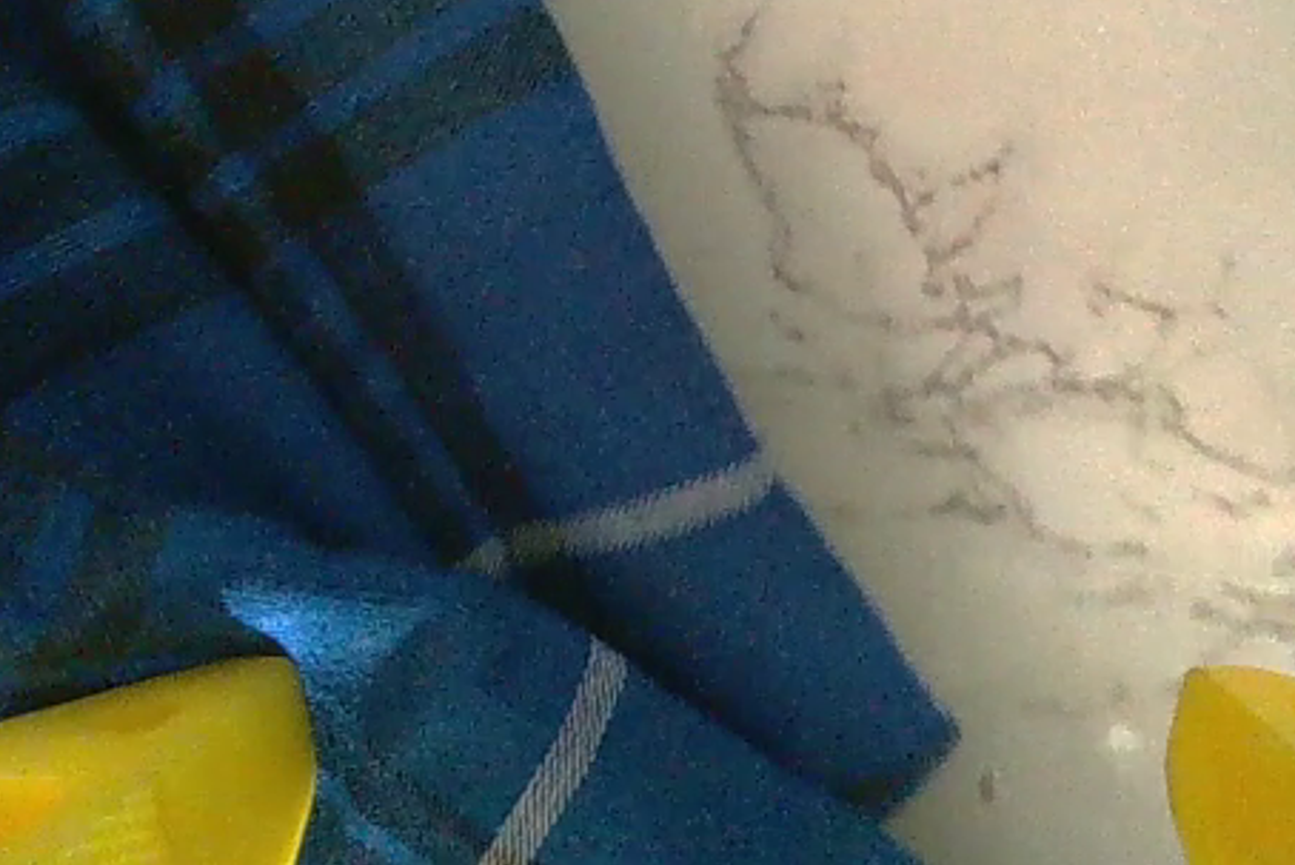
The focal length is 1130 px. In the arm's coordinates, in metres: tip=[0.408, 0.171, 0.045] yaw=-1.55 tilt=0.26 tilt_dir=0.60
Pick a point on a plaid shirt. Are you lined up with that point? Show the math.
Plaid shirt: at (164, 164)
Where the gripper would land: (764, 625)
Error right in the picture ≈ -0.057 m
Error up in the picture ≈ 0.044 m
Picture right, in the arm's axes = (cos(yaw), sin(yaw)) = (cos(-1.55), sin(-1.55)) = (0.021, -1.000)
Picture up, in the arm's axes = (-sin(yaw), cos(yaw)) = (1.000, 0.021)
Move = error right * picture right + error up * picture up = -0.057 * (0.021, -1.000) + 0.044 * (1.000, 0.021) = (0.043, 0.058) m
Goal = tip + move = (0.408, 0.171) + (0.043, 0.058) = (0.451, 0.229) m
Length of the move = sqrt(0.043^2 + 0.058^2) = 0.072 m
Lined up (within 0.02 m)? 0.072 >= 0.02, so no
